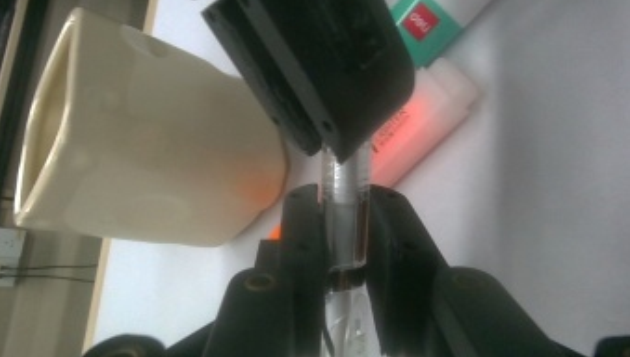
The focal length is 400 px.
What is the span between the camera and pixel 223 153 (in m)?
0.182

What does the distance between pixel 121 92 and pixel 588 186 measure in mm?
162

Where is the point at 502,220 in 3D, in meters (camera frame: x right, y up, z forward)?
(0.061, -0.014, 0.133)

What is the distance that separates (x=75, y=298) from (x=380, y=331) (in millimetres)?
1488

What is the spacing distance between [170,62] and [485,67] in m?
0.135

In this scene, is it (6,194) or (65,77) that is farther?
(6,194)

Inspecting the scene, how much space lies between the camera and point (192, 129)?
17.3 centimetres

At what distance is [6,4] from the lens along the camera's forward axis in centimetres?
132.9

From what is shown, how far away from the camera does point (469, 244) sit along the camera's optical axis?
0.139m

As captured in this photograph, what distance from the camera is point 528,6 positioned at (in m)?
0.143

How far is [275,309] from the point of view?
64 millimetres

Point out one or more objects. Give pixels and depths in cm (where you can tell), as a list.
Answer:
- cup [142,138]: 15.6 cm
- clear pen [342,170]

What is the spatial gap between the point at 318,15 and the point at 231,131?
124 mm

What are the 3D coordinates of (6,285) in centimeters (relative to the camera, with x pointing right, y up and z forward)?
(-92.1, -31.9, 115.5)

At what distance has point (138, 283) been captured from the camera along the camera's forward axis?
32.9cm

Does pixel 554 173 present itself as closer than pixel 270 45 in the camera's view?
No

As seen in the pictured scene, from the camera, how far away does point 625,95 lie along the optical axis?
0.384ft

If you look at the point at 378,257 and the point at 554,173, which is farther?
the point at 554,173
